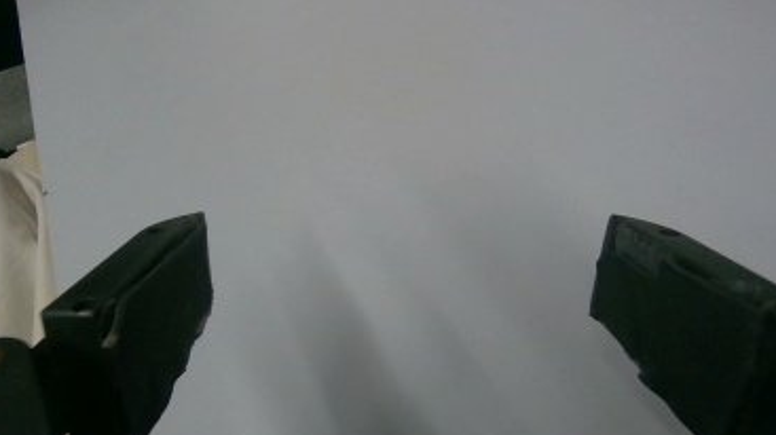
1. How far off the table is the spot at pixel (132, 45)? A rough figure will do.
It's 0 cm up.
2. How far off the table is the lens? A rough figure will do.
The camera is at 14 cm.
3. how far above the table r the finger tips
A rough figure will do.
The drop is 5 cm.
